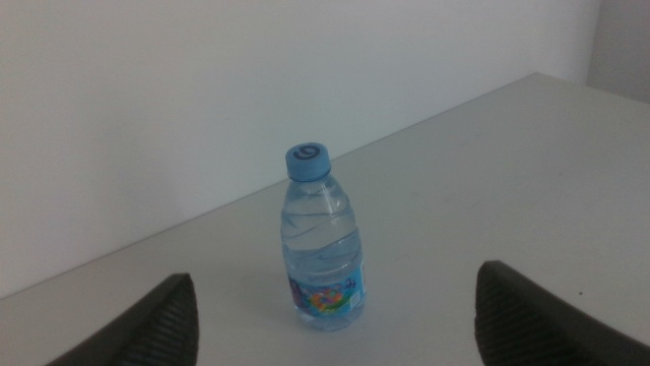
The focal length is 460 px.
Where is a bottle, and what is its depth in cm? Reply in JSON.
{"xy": [321, 239], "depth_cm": 36.2}
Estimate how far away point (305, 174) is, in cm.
34.4
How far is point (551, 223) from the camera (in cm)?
48.4
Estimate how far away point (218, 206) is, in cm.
59.4
